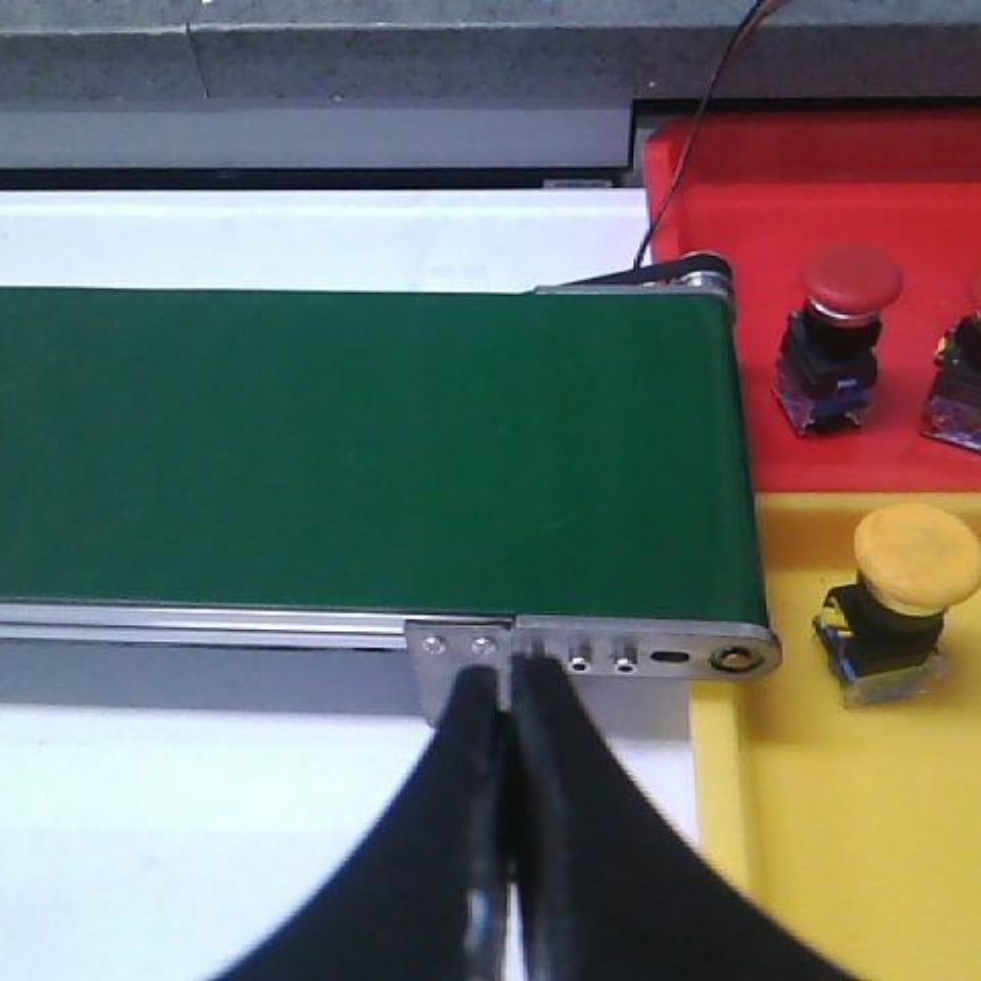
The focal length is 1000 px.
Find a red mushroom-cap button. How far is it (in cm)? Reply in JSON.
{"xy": [849, 276], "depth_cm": 38.3}
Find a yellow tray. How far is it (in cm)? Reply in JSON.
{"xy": [963, 828], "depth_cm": 32.5}
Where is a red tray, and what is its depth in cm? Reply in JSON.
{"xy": [959, 189], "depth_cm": 53.7}
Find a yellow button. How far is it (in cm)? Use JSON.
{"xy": [918, 552], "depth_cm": 30.4}
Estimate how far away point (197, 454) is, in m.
0.354
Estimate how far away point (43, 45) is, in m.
0.512
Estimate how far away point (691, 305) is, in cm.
39.0
